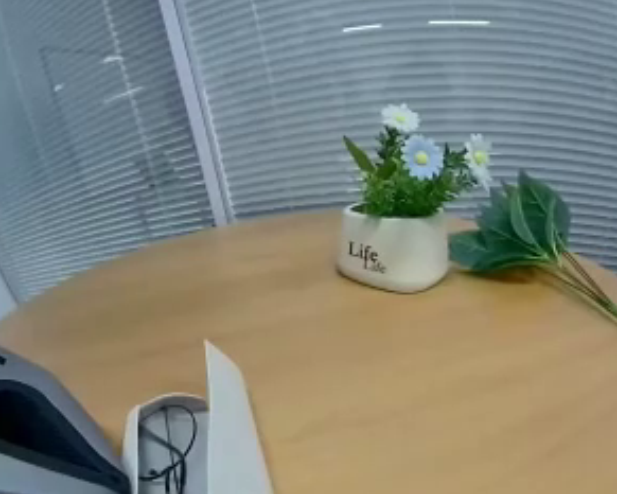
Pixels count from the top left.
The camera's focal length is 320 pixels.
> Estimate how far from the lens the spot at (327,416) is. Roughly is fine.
20 centimeters.
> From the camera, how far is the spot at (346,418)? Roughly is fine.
20 centimeters.
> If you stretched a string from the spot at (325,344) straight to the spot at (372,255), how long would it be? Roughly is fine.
12 centimeters.
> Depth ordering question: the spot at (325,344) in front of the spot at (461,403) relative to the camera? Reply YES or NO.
NO.
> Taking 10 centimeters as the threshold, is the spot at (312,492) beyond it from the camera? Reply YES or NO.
YES.
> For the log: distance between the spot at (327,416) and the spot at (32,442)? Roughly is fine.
19 centimeters.
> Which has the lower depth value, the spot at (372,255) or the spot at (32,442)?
The spot at (32,442).
